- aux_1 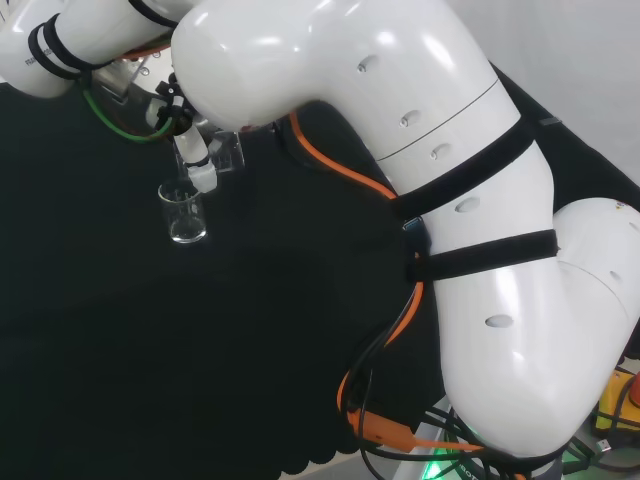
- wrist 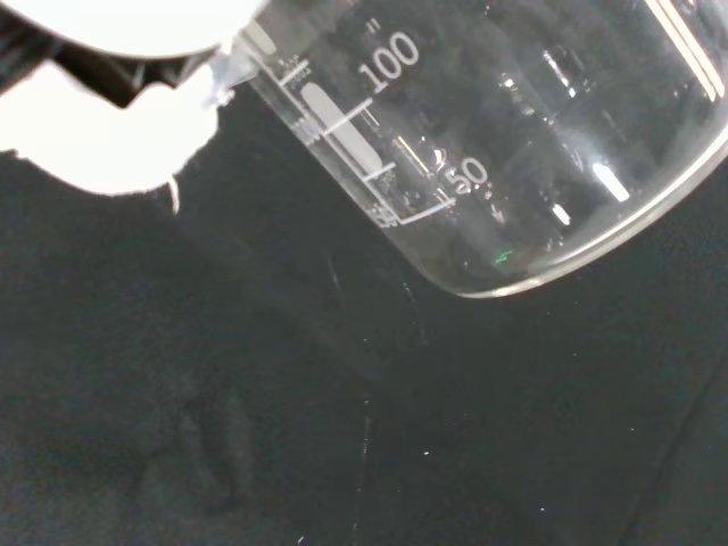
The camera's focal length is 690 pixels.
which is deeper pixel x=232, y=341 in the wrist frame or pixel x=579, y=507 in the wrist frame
Pixel x=579, y=507 in the wrist frame
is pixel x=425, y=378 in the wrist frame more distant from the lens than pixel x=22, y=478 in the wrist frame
Yes
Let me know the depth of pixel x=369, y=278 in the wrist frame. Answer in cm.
29.2 cm
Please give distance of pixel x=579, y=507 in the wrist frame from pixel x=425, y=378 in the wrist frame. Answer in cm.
11.4 cm
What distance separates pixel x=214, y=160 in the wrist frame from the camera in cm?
26.1 cm
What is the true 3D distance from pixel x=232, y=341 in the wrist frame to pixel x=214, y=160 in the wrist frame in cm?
6.9 cm
